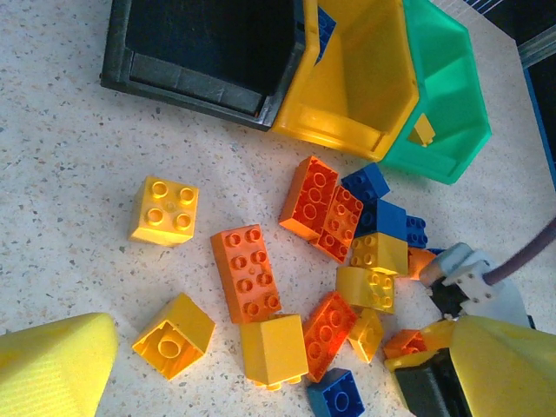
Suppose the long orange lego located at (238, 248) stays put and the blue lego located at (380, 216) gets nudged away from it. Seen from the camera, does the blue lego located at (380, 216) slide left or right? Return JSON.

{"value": "right"}

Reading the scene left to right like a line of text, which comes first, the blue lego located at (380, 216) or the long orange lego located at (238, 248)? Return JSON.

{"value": "the long orange lego"}

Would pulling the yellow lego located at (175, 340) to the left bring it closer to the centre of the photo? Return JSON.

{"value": "no"}

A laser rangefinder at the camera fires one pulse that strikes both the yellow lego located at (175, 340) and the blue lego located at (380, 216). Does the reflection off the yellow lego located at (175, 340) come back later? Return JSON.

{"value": "no"}

